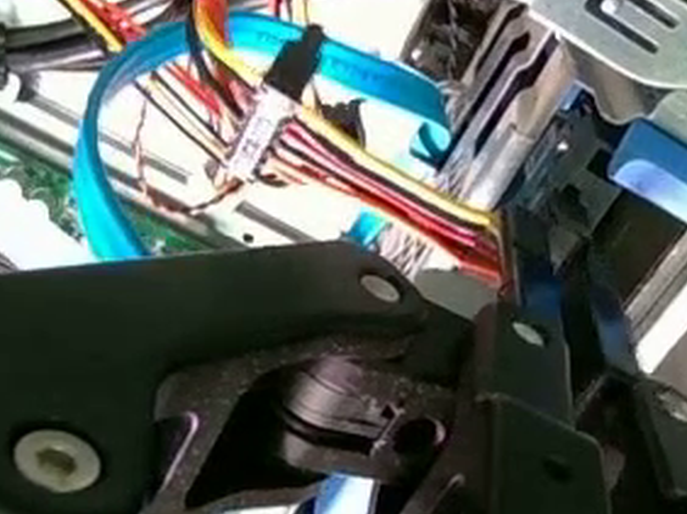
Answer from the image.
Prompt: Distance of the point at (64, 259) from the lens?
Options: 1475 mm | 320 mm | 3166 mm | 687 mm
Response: 320 mm

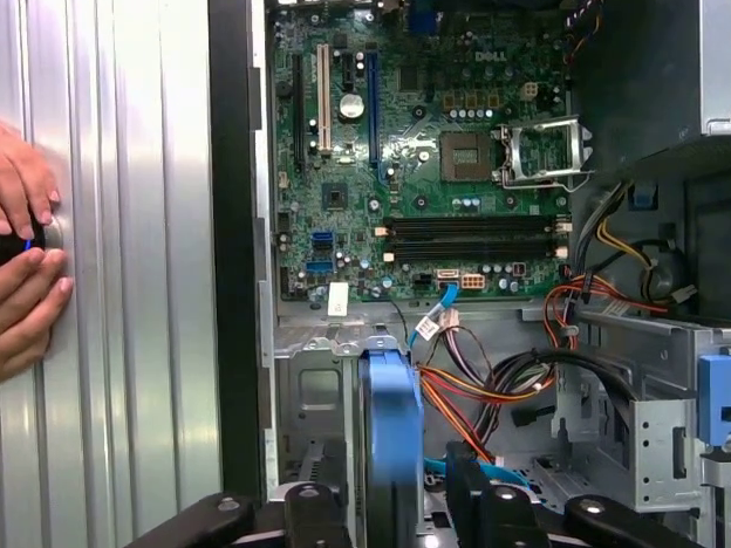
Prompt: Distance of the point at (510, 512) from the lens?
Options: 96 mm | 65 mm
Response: 96 mm

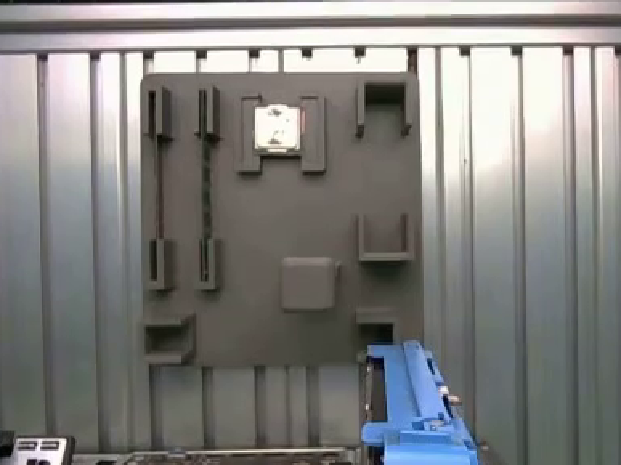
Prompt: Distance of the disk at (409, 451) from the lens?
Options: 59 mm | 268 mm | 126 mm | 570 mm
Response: 126 mm

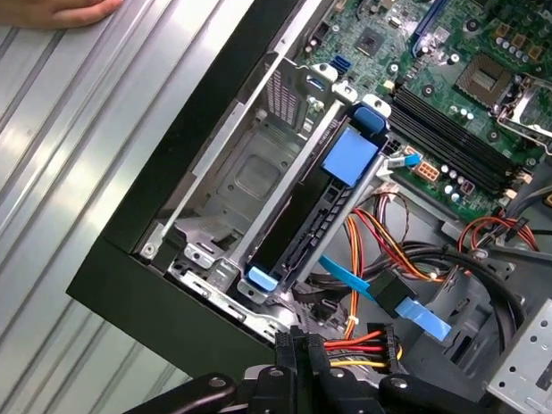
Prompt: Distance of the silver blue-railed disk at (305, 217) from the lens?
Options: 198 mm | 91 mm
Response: 198 mm

